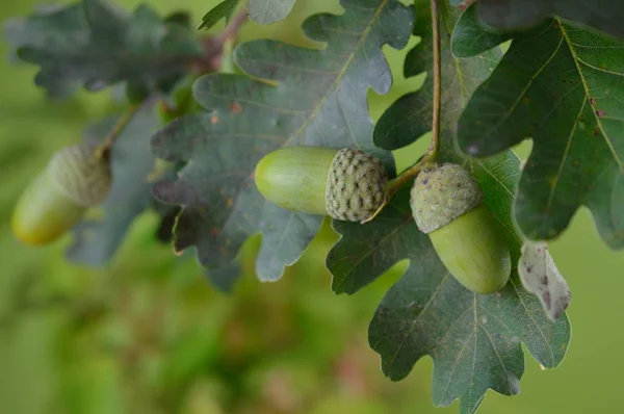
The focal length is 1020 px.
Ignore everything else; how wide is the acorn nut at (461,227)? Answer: 1.3cm.
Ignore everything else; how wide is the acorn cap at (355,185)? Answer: 1.5cm.
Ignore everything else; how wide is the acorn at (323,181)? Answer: 1.4cm.
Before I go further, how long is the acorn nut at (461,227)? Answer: 2.9cm.
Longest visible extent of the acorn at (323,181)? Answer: 2.8cm.
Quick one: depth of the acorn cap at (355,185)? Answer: 21.2cm.
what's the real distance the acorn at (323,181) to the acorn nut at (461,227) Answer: 3.1cm.
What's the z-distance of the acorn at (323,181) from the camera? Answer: 21.8cm.
